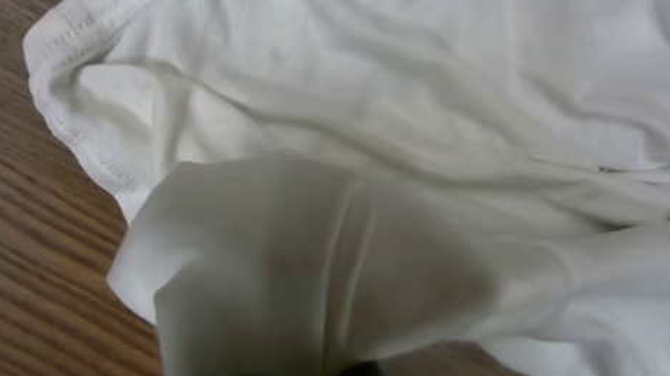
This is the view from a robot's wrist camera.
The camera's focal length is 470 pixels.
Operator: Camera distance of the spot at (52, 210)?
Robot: 175 millimetres
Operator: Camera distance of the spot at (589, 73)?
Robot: 226 millimetres
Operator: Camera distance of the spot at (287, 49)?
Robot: 185 millimetres
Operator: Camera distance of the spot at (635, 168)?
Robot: 251 millimetres
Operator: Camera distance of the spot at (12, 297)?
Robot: 177 millimetres
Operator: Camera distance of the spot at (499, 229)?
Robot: 241 millimetres
